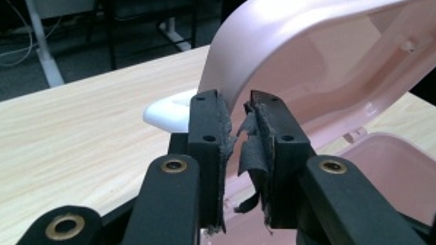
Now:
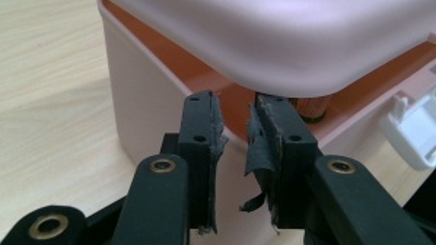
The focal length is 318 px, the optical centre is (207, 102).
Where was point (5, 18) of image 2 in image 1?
[78, 154]
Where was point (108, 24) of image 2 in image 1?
out of view
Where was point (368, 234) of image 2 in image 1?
on the gripper
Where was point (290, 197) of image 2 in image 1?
on the gripper
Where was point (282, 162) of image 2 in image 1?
on the gripper
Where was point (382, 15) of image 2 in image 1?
out of view
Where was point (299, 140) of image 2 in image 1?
on the gripper
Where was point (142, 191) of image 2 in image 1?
on the gripper
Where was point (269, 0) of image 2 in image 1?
out of view
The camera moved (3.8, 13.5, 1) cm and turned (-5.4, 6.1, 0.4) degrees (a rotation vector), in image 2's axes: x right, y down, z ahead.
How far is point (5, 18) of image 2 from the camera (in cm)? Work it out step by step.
In image 1: (78, 154)
Lens distortion: small
With the camera's turn undone = (78, 154) rotated by (5.4, -6.1, -0.4) degrees = (39, 126)
Shift in y = 126 - 18 = 108 px
Pixels from centre = 126 - 102 = 24 px
Depth = (focal length · move down - pixels from centre · move ahead) / shift = (318 · 13.5 - 24 · 1) / 108 = (4293 - 24) / 108 = 4269 / 108 = 39.5 cm
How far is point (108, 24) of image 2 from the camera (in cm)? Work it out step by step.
In image 1: out of view, so can't triangulate
Depth ≈ 18.6 cm
